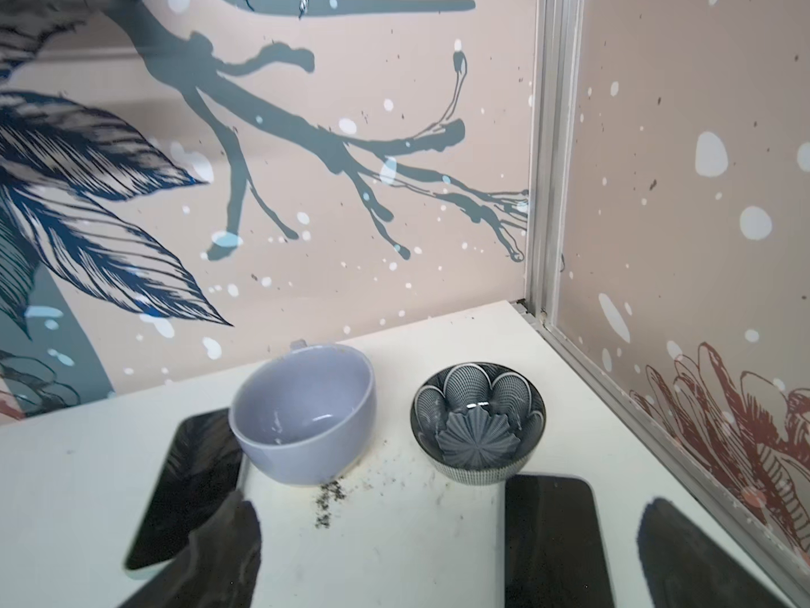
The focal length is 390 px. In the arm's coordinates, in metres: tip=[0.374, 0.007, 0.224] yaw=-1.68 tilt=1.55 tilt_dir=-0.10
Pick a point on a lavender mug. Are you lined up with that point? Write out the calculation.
Lavender mug: at (304, 418)
Going straight down, the gripper lands: below the picture
Error right in the picture ≈ -0.156 m
Error up in the picture ≈ 0.221 m
Picture right, in the arm's axes = (cos(yaw), sin(yaw)) = (cos(-1.68), sin(-1.68)) = (-0.109, -0.994)
Picture up, in the arm's axes = (-sin(yaw), cos(yaw)) = (0.994, -0.109)
Move = error right × picture right + error up × picture up = -0.156 × (-0.109, -0.994) + 0.221 × (0.994, -0.109) = (0.237, 0.131) m
Target = tip + move = (0.374, 0.007) + (0.237, 0.131) = (0.611, 0.138) m
Length of the move = √(0.237² + 0.131²) = 0.271 m
Lined up (within 0.02 m)? 0.271 ≥ 0.02, so no
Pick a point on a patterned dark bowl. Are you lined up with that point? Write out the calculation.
Patterned dark bowl: at (476, 424)
Going straight down, the gripper lands: below the picture
Error right in the picture ≈ 0.011 m
Error up in the picture ≈ 0.208 m
Picture right, in the arm's axes = (cos(yaw), sin(yaw)) = (cos(-1.68), sin(-1.68)) = (-0.109, -0.994)
Picture up, in the arm's axes = (-sin(yaw), cos(yaw)) = (0.994, -0.109)
Move = error right × picture right + error up × picture up = 0.011 × (-0.109, -0.994) + 0.208 × (0.994, -0.109) = (0.206, -0.034) m
Target = tip + move = (0.374, 0.007) + (0.206, -0.034) = (0.580, -0.027) m
Length of the move = √(0.206² + (-0.034)²) = 0.209 m
Lined up (within 0.02 m)? 0.209 ≥ 0.02, so no
